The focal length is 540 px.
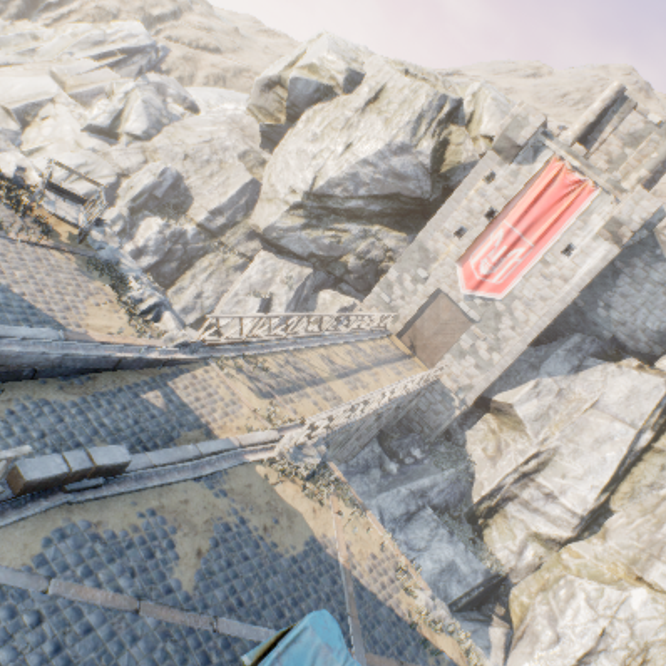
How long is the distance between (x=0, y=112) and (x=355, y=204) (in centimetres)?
2515

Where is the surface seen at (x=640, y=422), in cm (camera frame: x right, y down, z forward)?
(1562, 449, 2666)

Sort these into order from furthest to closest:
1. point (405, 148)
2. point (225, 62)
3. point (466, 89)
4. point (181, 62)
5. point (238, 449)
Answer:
1. point (225, 62)
2. point (181, 62)
3. point (466, 89)
4. point (405, 148)
5. point (238, 449)

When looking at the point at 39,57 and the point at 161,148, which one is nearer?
the point at 161,148

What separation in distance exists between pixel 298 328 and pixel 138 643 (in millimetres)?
14227

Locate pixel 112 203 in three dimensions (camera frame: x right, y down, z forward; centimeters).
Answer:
(-1429, -854, 3534)

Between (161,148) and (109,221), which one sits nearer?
(109,221)

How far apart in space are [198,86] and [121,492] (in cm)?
5270

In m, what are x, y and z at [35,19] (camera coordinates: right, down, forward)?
(-25.43, -27.05, 46.36)

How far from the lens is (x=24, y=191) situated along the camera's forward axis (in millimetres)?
16627

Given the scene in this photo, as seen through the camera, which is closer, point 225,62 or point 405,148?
point 405,148

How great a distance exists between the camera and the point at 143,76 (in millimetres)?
41645

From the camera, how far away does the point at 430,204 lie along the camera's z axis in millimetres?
33179

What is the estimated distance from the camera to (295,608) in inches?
432

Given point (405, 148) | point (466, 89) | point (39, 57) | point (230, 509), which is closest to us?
point (230, 509)

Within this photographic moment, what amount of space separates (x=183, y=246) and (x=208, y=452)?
2461 centimetres

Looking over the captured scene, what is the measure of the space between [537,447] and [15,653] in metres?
25.8

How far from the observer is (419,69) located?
3767cm

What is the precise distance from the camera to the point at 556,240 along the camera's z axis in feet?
93.6

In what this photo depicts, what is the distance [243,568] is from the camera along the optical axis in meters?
10.9

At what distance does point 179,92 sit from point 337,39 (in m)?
13.0

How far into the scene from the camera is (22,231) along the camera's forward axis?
15230mm

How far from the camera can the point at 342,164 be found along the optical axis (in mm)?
33106
